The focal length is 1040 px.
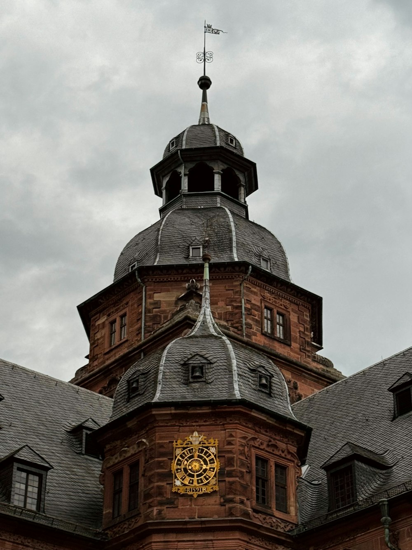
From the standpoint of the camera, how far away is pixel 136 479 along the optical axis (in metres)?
27.6

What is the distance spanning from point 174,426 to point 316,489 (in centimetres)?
504

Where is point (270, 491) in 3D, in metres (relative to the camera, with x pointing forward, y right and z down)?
(27.34, 1.70, 5.69)

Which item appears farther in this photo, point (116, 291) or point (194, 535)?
point (116, 291)

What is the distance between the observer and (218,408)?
2744cm

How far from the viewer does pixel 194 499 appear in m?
26.2

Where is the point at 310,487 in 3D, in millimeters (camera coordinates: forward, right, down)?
(29812, 3003, 6113)

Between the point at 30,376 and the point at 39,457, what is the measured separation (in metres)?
7.14

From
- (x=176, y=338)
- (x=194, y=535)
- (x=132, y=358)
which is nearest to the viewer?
(x=194, y=535)

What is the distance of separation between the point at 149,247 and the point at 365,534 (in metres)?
19.6

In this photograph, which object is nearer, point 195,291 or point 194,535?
point 194,535

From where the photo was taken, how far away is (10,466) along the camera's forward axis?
27.7 meters

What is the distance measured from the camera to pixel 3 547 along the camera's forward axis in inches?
1022

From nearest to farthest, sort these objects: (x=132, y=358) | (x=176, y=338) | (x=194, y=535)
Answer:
1. (x=194, y=535)
2. (x=176, y=338)
3. (x=132, y=358)

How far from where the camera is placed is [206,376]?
2847 centimetres

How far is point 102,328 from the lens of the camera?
42.6 metres

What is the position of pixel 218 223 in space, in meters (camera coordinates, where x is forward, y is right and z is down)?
(43.16, 0.51, -2.14)

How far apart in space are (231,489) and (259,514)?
41.2 inches

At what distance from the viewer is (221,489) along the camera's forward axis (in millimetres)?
26297

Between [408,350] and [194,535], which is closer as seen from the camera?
[194,535]

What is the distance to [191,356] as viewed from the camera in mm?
28969

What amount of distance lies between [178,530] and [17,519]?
4.11m

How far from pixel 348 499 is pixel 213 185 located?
22.8 metres
